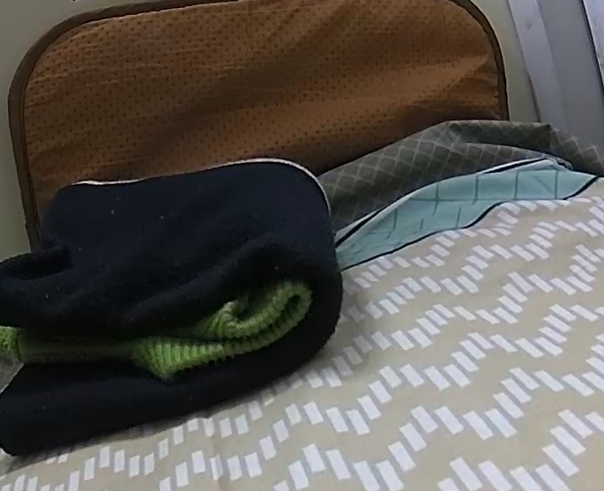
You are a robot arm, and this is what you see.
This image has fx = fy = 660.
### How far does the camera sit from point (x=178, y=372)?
It's roughly 26.8 cm from the lens.

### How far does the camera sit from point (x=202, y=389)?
It's roughly 26.0 cm from the lens.

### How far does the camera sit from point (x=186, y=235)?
It's roughly 30.2 cm from the lens.

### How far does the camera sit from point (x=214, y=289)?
It's roughly 27.2 cm from the lens.

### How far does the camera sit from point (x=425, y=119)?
It's roughly 50.6 cm from the lens.

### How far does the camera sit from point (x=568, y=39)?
It's roughly 50.4 cm from the lens.

